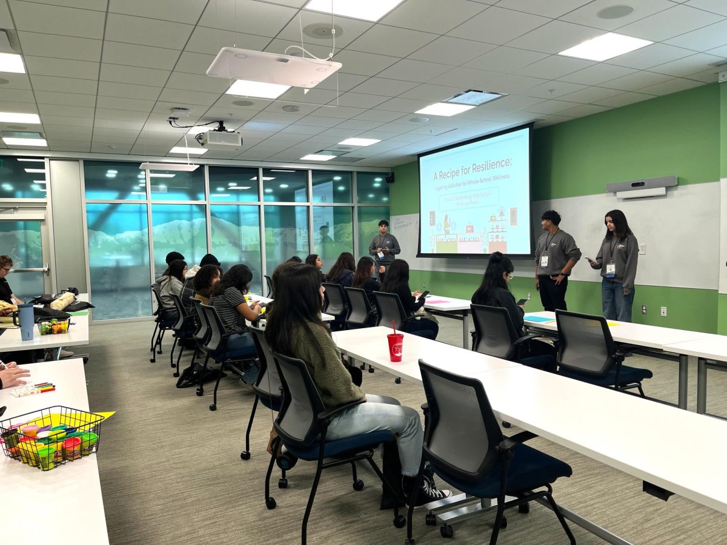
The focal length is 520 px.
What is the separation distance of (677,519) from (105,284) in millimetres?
9478

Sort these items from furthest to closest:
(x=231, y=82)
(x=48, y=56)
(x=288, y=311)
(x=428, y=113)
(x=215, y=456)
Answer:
1. (x=428, y=113)
2. (x=231, y=82)
3. (x=48, y=56)
4. (x=215, y=456)
5. (x=288, y=311)

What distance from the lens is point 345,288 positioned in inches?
229

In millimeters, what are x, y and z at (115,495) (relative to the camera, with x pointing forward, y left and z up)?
(2895, 1392, -1252)

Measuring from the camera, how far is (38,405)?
2088 millimetres

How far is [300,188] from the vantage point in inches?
439

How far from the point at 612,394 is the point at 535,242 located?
5876mm

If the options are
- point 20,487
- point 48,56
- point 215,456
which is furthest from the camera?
point 48,56

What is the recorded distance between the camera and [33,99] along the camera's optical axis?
5734 mm

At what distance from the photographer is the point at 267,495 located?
8.95ft

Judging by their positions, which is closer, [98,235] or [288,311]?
[288,311]

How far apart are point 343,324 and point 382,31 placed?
10.9 feet

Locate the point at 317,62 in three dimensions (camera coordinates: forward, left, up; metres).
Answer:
(3.16, 0.28, 1.29)

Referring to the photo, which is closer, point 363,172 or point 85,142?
point 85,142

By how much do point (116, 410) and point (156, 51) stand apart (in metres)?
3.09

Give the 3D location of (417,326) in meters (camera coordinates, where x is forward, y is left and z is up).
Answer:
(5.21, -0.54, -0.55)

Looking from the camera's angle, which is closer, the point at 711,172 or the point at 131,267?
the point at 711,172

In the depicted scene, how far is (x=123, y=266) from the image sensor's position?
962 cm

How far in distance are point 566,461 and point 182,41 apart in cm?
422

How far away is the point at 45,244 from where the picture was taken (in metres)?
8.97

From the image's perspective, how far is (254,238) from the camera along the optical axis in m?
10.7

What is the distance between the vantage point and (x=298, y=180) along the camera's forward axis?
36.5 feet

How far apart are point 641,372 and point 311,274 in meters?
2.41
